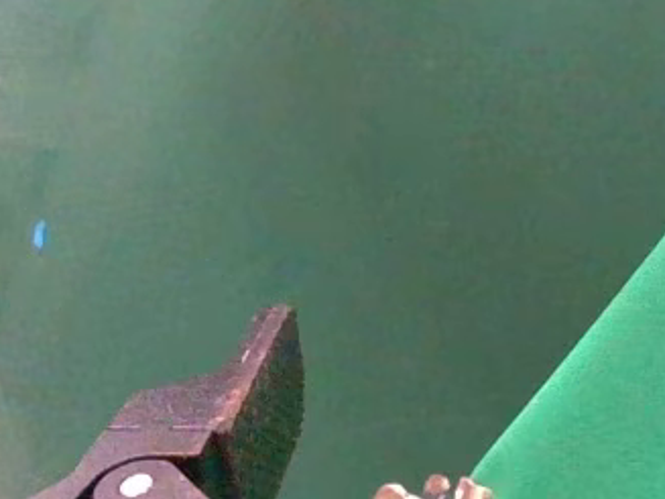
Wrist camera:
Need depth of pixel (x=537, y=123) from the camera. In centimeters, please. Pixel (x=537, y=123) sits about 41 cm away.
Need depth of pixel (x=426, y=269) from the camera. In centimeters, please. Pixel (x=426, y=269) sits about 48 cm away.
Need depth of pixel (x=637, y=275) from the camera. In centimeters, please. Pixel (x=637, y=275) sits about 35 cm away.
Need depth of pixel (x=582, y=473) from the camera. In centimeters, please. Pixel (x=582, y=473) sits about 37 cm away.
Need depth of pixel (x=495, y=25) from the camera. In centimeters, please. Pixel (x=495, y=25) sits about 44 cm away.
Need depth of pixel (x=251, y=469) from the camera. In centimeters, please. Pixel (x=251, y=469) sits about 13 cm away.
